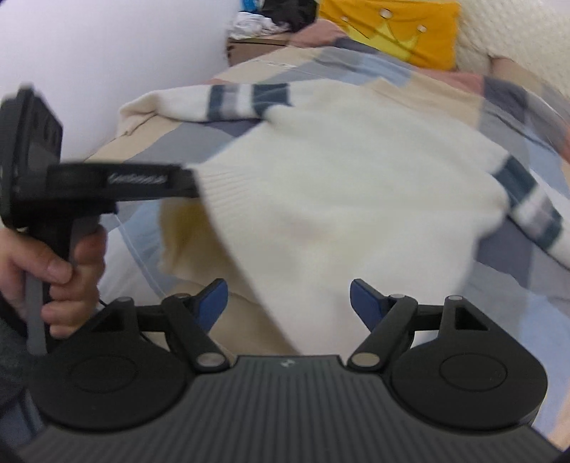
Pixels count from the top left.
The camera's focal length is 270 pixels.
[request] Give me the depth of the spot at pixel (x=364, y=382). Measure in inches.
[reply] around 1.9 inches
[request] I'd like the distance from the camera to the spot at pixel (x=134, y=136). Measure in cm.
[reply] around 55.0 centimeters
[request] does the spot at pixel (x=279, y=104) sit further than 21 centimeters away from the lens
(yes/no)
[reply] yes
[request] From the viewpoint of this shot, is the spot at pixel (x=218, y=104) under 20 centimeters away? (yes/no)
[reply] no
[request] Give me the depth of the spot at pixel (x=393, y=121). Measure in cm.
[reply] around 48.9 centimeters
